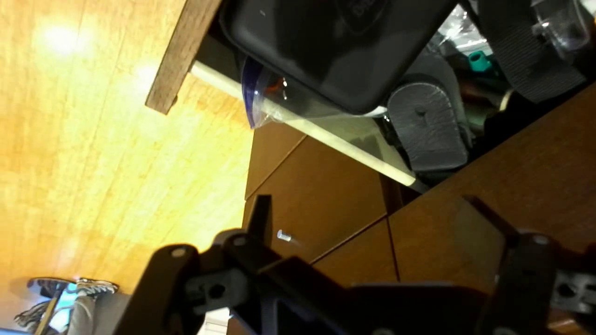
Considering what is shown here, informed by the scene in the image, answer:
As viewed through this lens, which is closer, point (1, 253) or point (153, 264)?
point (153, 264)

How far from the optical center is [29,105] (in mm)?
1426

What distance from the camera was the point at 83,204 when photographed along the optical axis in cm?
194.6

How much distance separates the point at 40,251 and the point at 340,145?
286.4 centimetres

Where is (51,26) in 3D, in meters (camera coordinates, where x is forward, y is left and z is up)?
(1.186, 0.862, 0.495)

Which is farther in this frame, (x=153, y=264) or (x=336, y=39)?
(x=336, y=39)

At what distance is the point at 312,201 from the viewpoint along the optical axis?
44.1 centimetres

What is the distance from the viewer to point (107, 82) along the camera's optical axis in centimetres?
135.3

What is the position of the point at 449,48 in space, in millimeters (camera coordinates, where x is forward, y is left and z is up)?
(270, -117, 96)

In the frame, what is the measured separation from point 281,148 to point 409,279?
0.367m

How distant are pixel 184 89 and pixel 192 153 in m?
0.375

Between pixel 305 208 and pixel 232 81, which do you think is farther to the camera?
pixel 305 208

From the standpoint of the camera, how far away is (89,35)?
1213 millimetres

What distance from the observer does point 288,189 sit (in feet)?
1.686

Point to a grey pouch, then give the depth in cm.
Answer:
(428, 125), 27.2 cm

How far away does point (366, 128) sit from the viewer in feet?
1.013

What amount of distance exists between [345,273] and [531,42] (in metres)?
0.240

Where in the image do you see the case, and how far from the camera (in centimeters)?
[316,51], 20.7 centimeters

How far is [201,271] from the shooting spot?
0.109 meters
